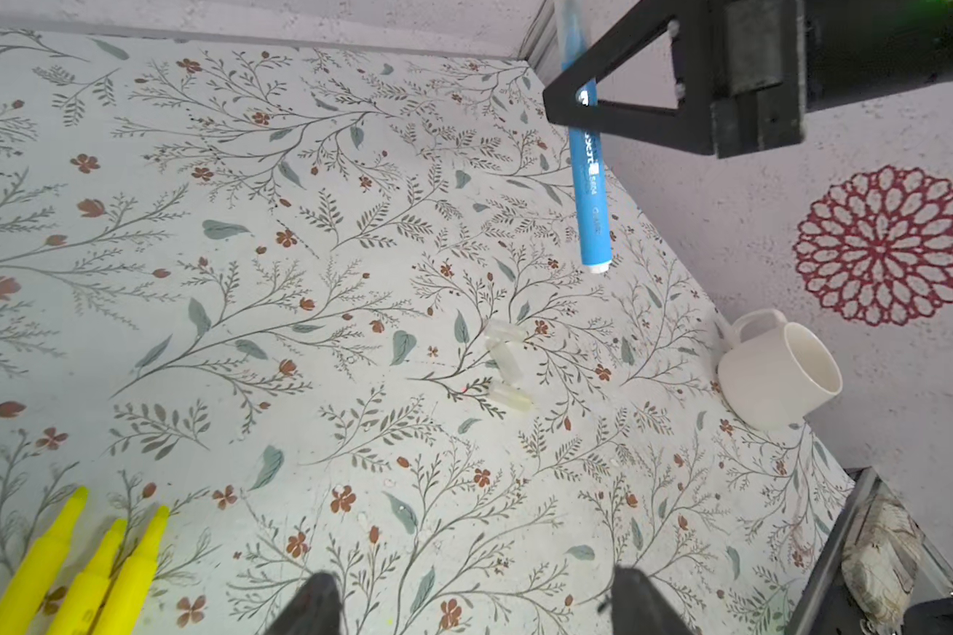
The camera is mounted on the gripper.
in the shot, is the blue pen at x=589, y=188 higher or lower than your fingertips Higher.
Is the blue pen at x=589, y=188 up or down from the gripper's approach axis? Up.
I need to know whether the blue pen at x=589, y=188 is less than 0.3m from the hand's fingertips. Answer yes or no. Yes.
